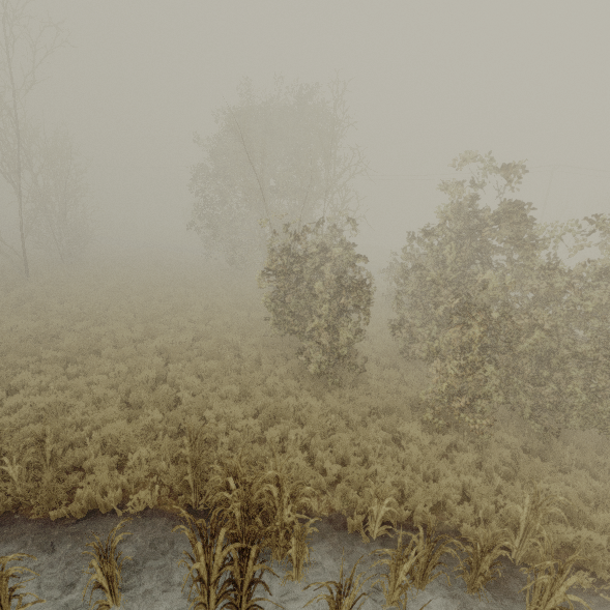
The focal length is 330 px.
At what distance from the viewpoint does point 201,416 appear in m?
8.66

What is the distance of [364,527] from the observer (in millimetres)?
6041

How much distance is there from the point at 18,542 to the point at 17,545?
6 cm

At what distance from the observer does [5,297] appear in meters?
16.2

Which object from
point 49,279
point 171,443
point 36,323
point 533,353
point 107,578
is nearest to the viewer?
point 107,578

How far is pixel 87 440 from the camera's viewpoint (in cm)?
714

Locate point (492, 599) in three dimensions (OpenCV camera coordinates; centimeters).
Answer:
(288, 453, 509)

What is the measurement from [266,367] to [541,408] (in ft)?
26.3

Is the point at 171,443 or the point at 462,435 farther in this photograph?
the point at 462,435

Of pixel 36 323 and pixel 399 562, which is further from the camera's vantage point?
pixel 36 323

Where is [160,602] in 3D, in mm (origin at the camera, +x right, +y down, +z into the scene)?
(-2098, 4296, 4764)

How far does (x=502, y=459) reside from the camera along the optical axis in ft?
25.2

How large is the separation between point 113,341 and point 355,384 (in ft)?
30.7

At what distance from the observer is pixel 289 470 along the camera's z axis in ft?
22.8

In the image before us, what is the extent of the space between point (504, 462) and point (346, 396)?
417 centimetres

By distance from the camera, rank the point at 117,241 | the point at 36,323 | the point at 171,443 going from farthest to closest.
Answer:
1. the point at 117,241
2. the point at 36,323
3. the point at 171,443

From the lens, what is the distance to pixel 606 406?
23.7 feet

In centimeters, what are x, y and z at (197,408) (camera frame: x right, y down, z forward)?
(-282, 270, 863)

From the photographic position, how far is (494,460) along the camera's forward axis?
748 cm

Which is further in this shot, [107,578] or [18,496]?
[18,496]

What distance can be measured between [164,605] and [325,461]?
3498 millimetres

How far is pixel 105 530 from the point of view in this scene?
5.65m

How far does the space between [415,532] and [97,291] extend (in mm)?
20346
